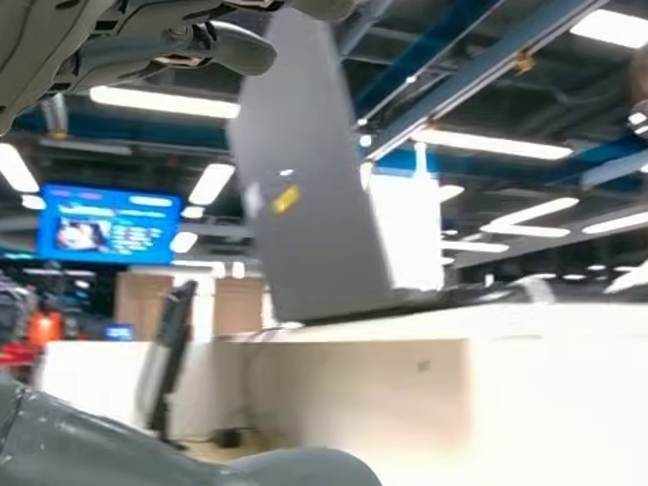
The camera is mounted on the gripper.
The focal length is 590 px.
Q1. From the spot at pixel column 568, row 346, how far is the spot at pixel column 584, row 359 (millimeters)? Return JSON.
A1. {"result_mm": 11}

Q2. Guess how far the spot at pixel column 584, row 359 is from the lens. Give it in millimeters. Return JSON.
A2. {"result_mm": 284}

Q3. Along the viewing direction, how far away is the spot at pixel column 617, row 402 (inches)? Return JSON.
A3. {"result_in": 11.2}

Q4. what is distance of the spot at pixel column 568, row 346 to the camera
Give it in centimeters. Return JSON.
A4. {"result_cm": 28.2}

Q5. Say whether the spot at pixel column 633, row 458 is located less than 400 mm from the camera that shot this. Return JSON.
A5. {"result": true}

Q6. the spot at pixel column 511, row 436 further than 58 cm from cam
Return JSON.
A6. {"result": false}

